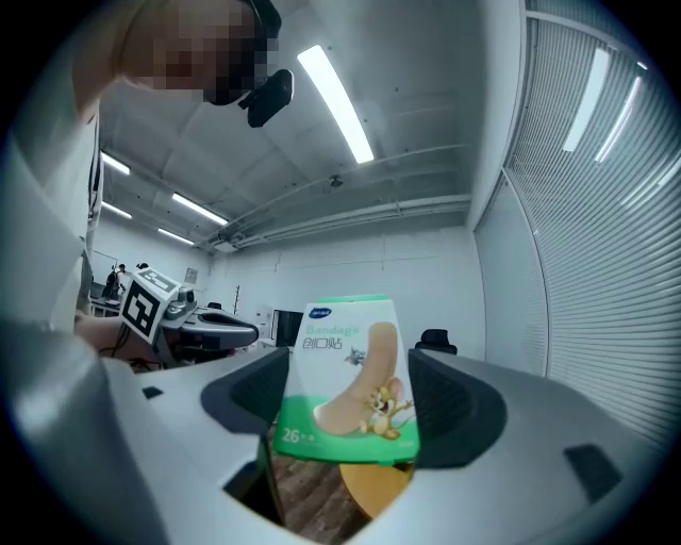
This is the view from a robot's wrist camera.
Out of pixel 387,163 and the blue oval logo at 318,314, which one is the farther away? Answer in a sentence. Comparing how far pixel 387,163 and the blue oval logo at 318,314 are from the camera, the farther is pixel 387,163.
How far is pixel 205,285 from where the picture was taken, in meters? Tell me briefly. Looking through the camera, pixel 205,285 is about 5.170 m away.
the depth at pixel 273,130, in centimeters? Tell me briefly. The distance between the lens and pixel 273,130 is 191.8 cm.
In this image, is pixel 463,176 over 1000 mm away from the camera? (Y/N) Y.
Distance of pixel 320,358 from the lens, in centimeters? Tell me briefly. Measured from the camera, pixel 320,358 is 8.8 cm away.
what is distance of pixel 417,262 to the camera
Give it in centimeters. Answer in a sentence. Relative to the camera, pixel 417,262 sits at a depth of 226.8 cm.
